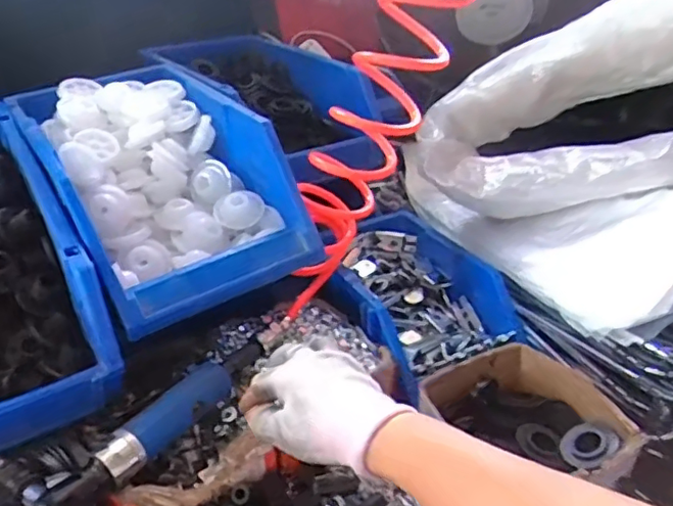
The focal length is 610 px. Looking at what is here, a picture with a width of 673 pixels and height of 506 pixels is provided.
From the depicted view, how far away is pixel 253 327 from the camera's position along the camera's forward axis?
2.048 feet

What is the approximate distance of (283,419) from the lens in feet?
1.39

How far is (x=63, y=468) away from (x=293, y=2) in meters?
0.81

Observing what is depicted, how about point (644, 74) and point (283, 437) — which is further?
point (644, 74)

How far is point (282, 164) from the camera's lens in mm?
572

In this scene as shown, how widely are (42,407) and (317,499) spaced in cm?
22.8

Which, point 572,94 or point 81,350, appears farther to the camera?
point 572,94

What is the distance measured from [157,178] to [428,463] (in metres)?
0.40

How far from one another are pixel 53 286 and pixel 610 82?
577 mm

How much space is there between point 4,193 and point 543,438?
52.9 centimetres

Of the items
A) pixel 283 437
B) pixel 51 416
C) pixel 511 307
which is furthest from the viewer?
pixel 511 307

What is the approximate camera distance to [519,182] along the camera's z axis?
60.5 cm

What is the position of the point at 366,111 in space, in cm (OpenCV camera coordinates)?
(3.8, -18.0, 77.4)

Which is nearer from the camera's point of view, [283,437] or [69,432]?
[283,437]

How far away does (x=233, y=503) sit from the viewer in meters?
0.47

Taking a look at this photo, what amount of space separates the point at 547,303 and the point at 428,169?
0.658ft

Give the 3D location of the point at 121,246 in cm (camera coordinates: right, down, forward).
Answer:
(-20.5, -0.6, 57.4)

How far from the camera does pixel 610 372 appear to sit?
1.679 ft

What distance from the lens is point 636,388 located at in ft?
1.60

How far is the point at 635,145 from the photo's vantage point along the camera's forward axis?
1.838 ft

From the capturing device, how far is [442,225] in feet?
2.49

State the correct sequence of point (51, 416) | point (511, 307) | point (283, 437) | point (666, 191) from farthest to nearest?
1. point (511, 307)
2. point (666, 191)
3. point (51, 416)
4. point (283, 437)

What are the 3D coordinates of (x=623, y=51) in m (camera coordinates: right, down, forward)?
(0.283, -0.198, 0.600)
